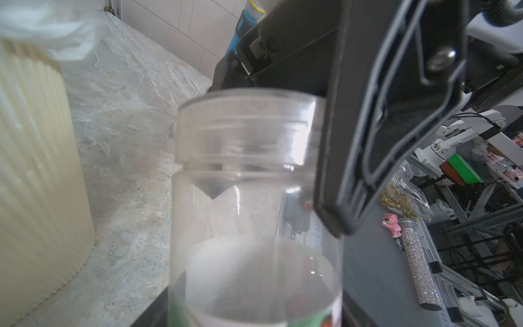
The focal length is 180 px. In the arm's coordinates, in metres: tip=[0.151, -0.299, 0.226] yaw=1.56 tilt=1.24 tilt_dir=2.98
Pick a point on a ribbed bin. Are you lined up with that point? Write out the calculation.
Ribbed bin: pixel (46, 223)
Where the gripper would land if lowered straight down: (187, 320)
Offset right in the picture ≈ -0.140 m
Offset up in the picture ≈ 0.043 m
Picture right, in the arm's axes = (cos(yaw), sin(yaw)) = (cos(1.56), sin(1.56)) = (0.011, 1.000)
Picture up, in the arm's axes = (-sin(yaw), cos(yaw)) = (-1.000, 0.011)
Move = offset right × picture right + offset up × picture up = -0.140 × (0.011, 1.000) + 0.043 × (-1.000, 0.011) = (-0.045, -0.140) m
Target = tip + move = (0.151, -0.299) + (-0.045, -0.140) = (0.106, -0.439) m
Length of the move = √((-0.045)² + (-0.140)²) = 0.147 m
Lined up (within 0.02 m)? 0.147 ≥ 0.02, so no
